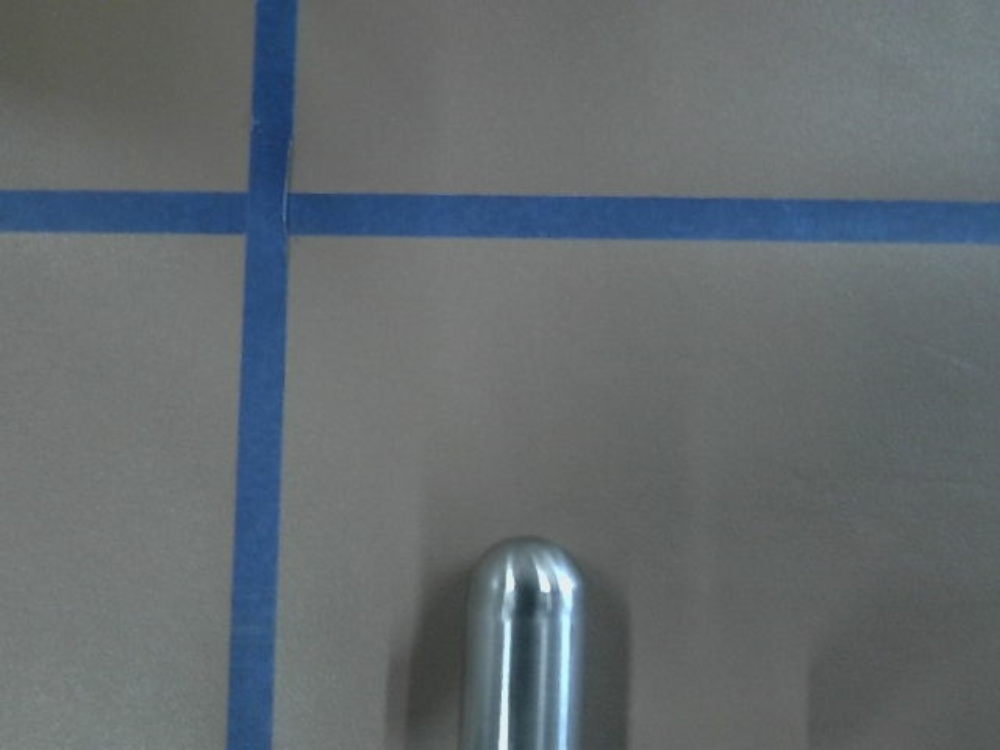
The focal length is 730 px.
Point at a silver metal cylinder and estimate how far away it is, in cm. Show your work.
Location: (522, 641)
Endpoints: (466, 642), (583, 648)
Apparent size = sqrt((583 - 466)^2 + (648 - 642)^2) = 117 px
Real size ≈ 2.4 cm
Distance = focal length * real size / apparent size = 730 * 2.4 / 117 = 15.0 cm
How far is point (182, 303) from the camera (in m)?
0.17
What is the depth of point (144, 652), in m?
0.16
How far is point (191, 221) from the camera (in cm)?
16.6
